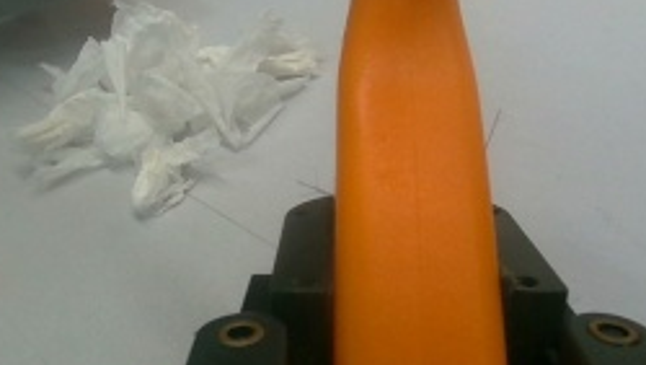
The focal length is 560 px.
At which pixel can you see the orange handle, and how far away, in centimeters? (Use absent if it's out of view.)
Answer:
(417,161), 8.2 centimeters
Locate the scraps with one point. (Use absent if it's out of view.)
Answer:
(156,107)
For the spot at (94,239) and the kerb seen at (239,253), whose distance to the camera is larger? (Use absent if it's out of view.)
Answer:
absent
